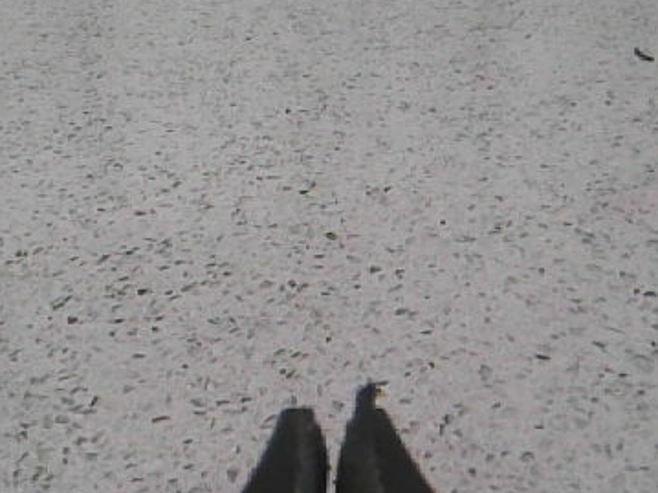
Prompt: Distance to pixel column 442, row 279 exceeds distance to pixel column 363, row 449 by how much? (in inches)
Response: 4.5 in.

Prompt: Distance to pixel column 596, row 21 exceeds distance to pixel column 125, row 352 by how much? (in inches)
Response: 5.0 in.

Prompt: Distance to pixel column 116, row 186 exceeds distance to pixel column 125, row 284 by how much? (in inches)
Response: 1.4 in.

Prompt: Looking at this photo, what's the depth of pixel column 519, row 420? (in inches)
Response: 7.0 in.

Prompt: I need the actual distance from pixel column 363, row 449 to pixel column 519, row 420, not the on-screen one. (in inches)
Response: 3.4 in.

